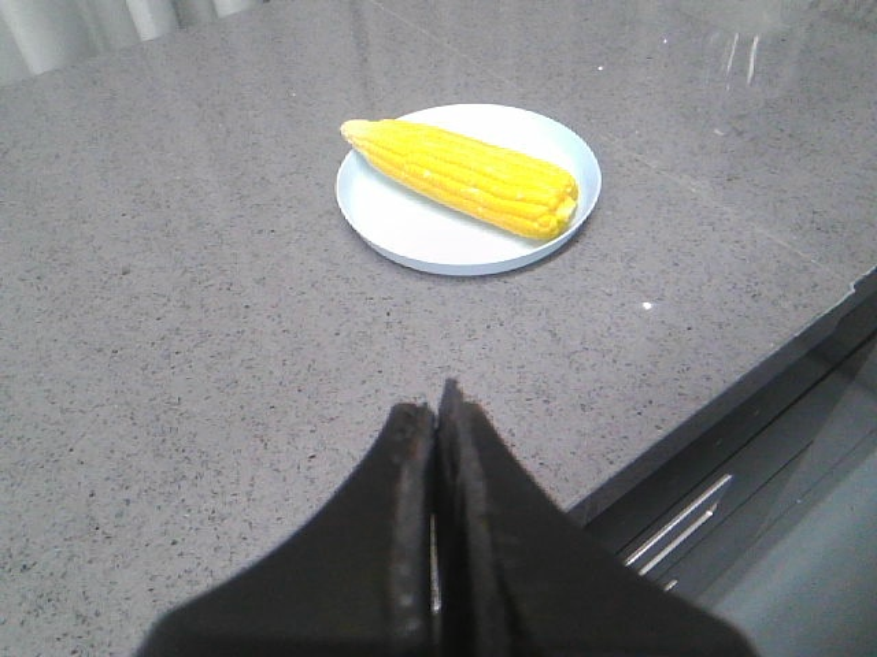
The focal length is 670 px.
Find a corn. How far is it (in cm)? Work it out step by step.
Position in the image: (518, 192)
Edge pixels: (445, 204), (468, 137)
Size in pixels = sqrt((468 - 445)^2 + (204 - 137)^2) = 71 px
True size ≈ 4.7 cm
Depth = focal length * true size / size in pixels = 670 * 4.7 / 71 = 44.4 cm
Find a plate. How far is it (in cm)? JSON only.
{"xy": [430, 238], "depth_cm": 44.8}
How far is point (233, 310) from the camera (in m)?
0.418
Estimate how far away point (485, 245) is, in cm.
44.0
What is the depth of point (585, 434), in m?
0.344
